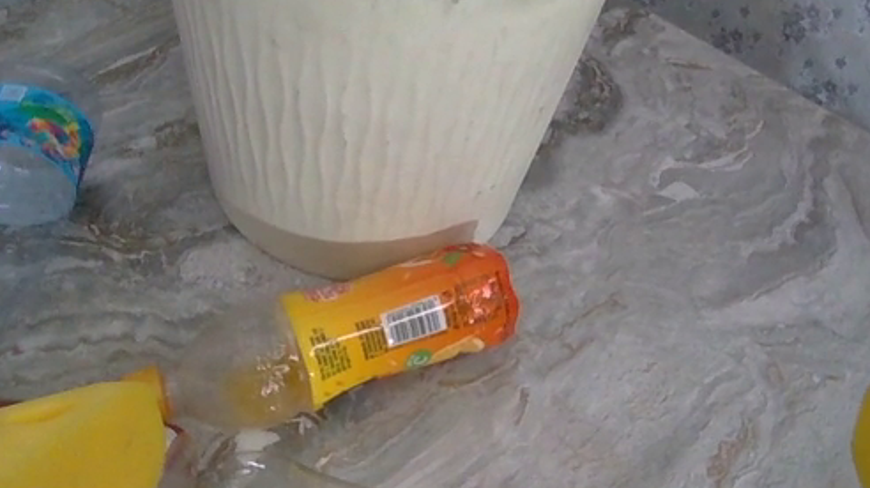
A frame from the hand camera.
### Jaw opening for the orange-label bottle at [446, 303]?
54 mm

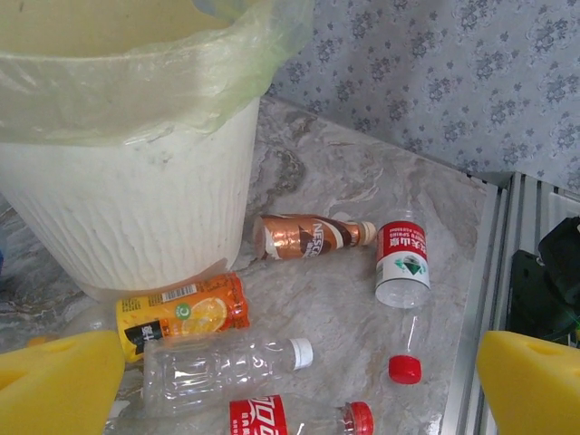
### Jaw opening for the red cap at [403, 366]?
31 mm

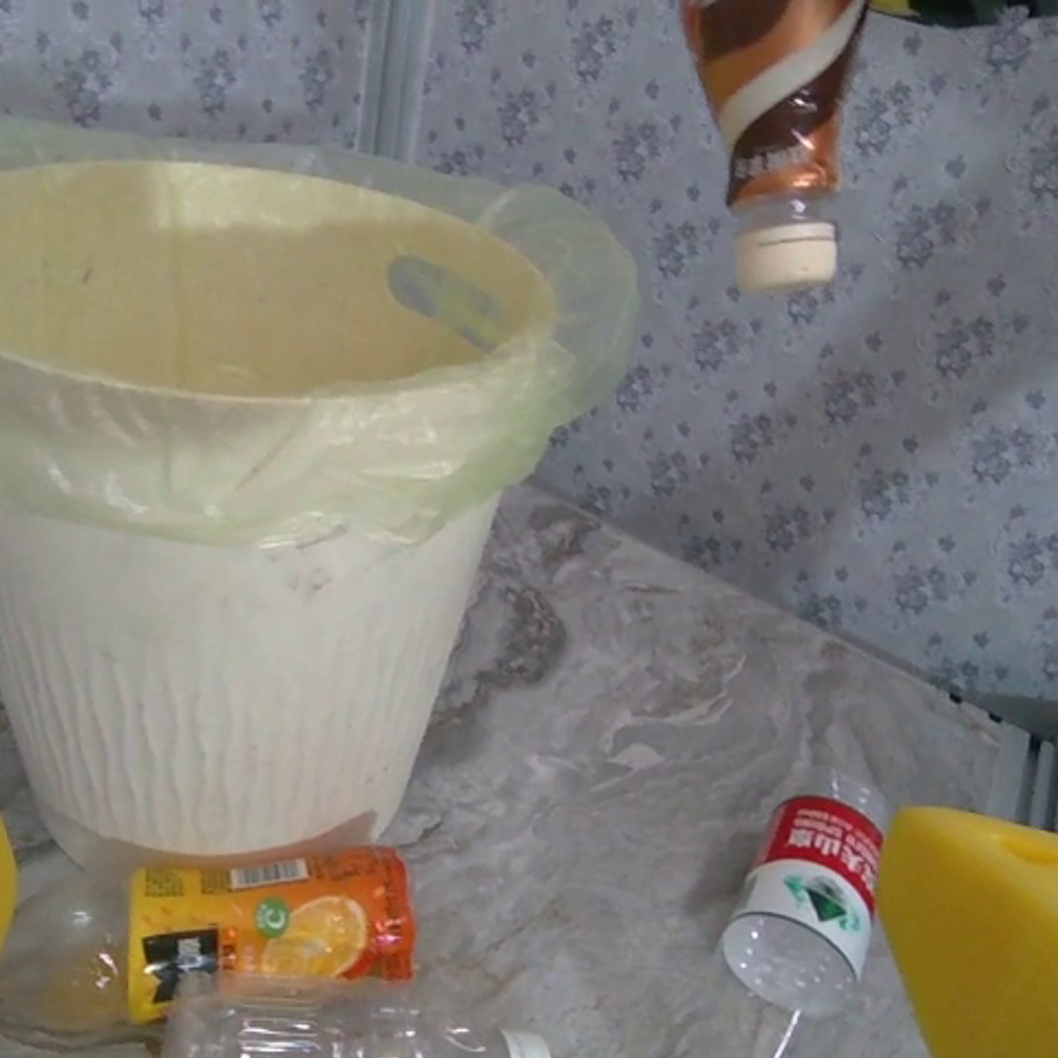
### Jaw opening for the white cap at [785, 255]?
19 mm

